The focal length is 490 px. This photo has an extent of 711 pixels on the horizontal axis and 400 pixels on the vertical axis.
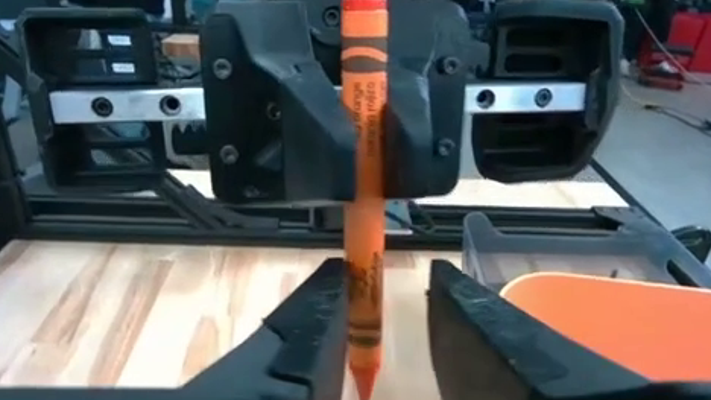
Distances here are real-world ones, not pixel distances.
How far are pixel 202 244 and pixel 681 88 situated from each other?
14.903 ft

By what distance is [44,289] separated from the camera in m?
0.470

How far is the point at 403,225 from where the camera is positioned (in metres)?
0.573

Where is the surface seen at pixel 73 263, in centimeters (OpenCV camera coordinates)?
(-29.4, 6.7, 50.7)

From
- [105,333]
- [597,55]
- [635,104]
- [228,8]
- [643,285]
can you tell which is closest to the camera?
[228,8]

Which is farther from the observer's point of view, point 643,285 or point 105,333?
point 105,333

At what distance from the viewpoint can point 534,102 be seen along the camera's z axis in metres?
0.165

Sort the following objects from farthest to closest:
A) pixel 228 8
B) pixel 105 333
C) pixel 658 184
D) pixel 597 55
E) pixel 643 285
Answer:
pixel 658 184 > pixel 105 333 > pixel 643 285 > pixel 597 55 > pixel 228 8

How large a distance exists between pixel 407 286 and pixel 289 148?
416 mm

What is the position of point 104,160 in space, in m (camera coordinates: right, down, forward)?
(-0.084, -0.013, 0.163)

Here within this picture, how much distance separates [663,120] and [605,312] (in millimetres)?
3740

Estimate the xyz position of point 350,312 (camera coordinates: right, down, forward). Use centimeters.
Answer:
(-0.1, 2.4, 10.6)

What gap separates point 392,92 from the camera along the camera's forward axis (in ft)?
0.333

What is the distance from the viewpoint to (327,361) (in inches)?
2.70

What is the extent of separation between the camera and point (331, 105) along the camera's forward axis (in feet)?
0.313

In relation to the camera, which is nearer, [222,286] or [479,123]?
[479,123]

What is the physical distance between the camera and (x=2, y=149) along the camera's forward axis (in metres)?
0.494

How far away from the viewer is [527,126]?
0.590 ft

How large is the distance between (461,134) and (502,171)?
0.125ft

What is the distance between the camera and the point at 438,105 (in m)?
0.143

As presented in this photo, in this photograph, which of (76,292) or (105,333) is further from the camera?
(76,292)

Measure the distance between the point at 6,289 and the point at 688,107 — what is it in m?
4.219

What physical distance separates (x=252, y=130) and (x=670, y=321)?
330mm
